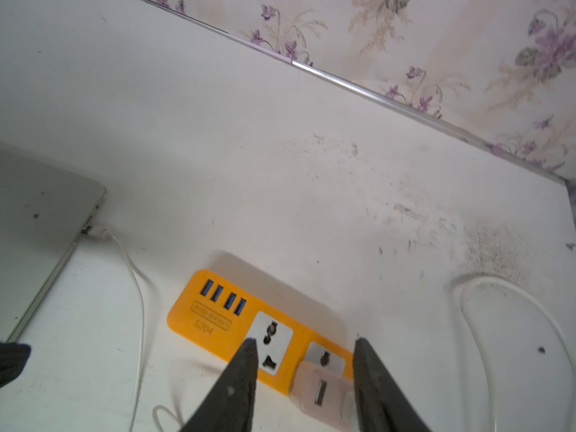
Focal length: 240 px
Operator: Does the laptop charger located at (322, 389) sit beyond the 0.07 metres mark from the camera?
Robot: Yes.
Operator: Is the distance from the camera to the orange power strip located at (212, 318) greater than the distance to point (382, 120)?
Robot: No.
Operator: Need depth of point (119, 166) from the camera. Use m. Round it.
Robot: Somewhere near 0.26 metres.
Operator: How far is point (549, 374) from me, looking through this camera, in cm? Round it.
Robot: It's 26 centimetres away.
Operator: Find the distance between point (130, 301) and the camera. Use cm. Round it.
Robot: 22 centimetres.
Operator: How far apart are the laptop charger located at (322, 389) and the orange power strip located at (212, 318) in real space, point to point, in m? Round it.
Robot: About 0.10 metres, straight-line.
